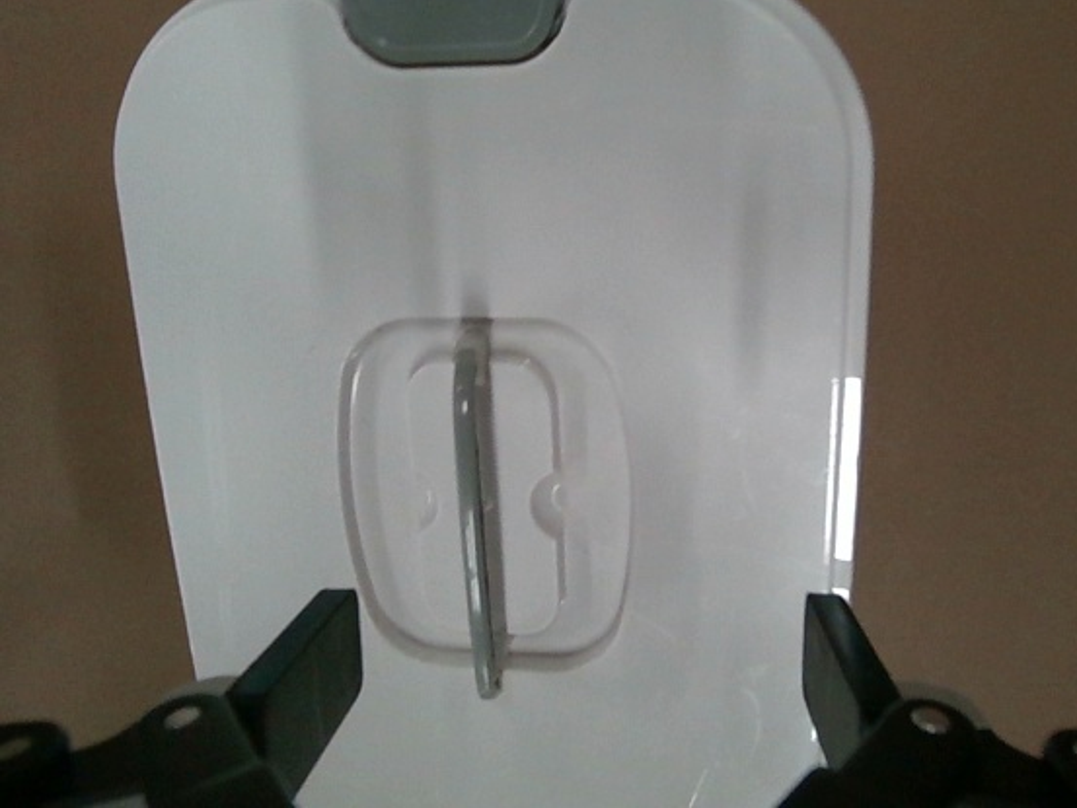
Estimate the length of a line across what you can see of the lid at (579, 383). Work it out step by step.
Physical size ≈ 23.1 cm
Edge pixels: (147, 383), (859, 383)
Apparent size = 859 − 147 = 712 px
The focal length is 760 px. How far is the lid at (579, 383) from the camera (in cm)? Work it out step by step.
Depth = focal length × physical size / apparent size = 760 × 23.1 / 712 = 24.7 cm
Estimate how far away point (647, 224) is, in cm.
21.7
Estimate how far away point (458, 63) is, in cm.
21.2
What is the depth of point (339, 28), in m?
0.21
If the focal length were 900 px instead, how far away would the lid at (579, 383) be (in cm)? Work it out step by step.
Depth = focal length × physical size / apparent size = 900 × 23.1 / 712 = 29.2 cm
